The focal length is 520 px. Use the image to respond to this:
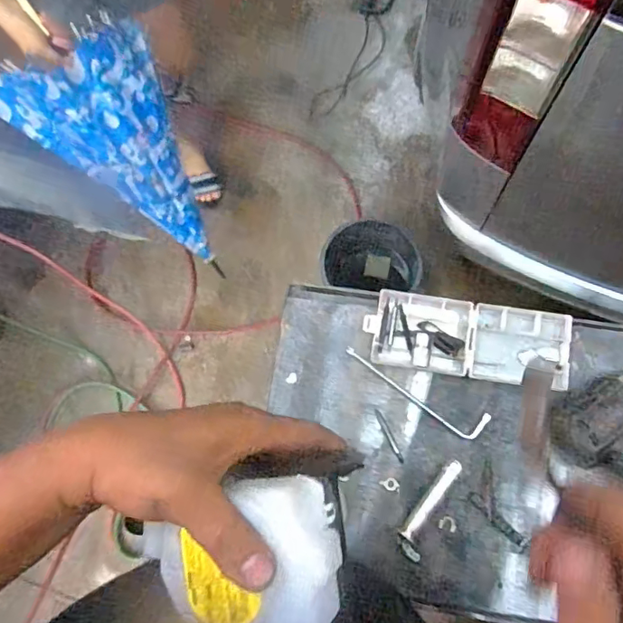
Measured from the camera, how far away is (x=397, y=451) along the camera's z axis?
0.57m

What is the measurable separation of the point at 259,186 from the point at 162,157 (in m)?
0.61

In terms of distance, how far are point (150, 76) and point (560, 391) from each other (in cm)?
91.4

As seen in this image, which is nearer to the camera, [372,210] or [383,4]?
[372,210]

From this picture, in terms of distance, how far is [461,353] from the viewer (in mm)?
574

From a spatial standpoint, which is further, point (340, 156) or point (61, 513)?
point (340, 156)

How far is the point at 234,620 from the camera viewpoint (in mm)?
281

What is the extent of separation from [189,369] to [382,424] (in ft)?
3.39

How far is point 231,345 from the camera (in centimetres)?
151.1

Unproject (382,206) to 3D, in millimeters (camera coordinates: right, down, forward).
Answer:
(226, -329, 1614)

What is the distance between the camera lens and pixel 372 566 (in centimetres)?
53.9

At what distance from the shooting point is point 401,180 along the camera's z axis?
162.7 centimetres

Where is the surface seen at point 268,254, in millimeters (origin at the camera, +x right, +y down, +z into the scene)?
(-128, -172, 1585)

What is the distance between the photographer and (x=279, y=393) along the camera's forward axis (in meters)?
0.60

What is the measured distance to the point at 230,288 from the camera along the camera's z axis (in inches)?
60.80

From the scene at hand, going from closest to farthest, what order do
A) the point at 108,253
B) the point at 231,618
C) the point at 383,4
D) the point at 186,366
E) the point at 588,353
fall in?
the point at 231,618 < the point at 588,353 < the point at 186,366 < the point at 108,253 < the point at 383,4

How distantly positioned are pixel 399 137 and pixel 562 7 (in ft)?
3.47

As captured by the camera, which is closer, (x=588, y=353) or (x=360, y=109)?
(x=588, y=353)

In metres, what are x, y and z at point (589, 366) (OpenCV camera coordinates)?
(0.314, 0.062, 0.565)

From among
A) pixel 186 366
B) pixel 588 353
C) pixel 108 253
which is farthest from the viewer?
pixel 108 253

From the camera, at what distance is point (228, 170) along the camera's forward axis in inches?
66.91

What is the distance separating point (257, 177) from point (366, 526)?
1.35m

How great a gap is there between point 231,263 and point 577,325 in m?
1.12
